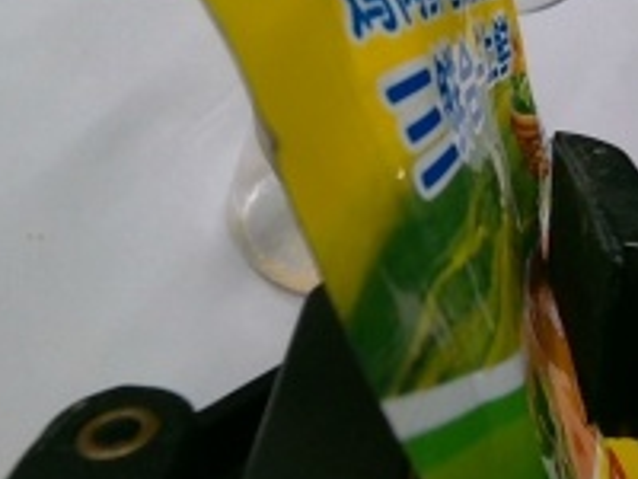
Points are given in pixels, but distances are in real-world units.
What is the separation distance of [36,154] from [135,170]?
0.037 metres

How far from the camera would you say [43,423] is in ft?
0.861

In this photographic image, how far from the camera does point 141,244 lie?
0.294 meters

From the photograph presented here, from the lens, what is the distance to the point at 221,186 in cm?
31.1

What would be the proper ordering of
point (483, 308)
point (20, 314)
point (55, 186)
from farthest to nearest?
point (55, 186), point (20, 314), point (483, 308)

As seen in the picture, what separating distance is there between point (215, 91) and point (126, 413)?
0.277 meters

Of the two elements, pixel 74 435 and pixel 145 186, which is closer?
pixel 74 435

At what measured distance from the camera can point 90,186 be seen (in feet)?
0.979

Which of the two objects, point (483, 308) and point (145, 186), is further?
point (145, 186)

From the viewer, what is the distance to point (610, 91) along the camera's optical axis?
39.2 cm

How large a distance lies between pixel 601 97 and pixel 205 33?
0.745ft

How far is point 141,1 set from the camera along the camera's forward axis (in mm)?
338

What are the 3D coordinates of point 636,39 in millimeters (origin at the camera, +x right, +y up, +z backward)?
(205, 129, -415)

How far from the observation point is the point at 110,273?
0.287 m

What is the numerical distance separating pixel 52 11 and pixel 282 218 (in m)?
0.139

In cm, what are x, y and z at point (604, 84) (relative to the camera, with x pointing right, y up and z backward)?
(17.2, 9.3, -39.3)

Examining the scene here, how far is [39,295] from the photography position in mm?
278

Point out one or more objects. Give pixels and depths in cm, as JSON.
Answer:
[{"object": "pouch", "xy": [435, 196], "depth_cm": 5.9}]
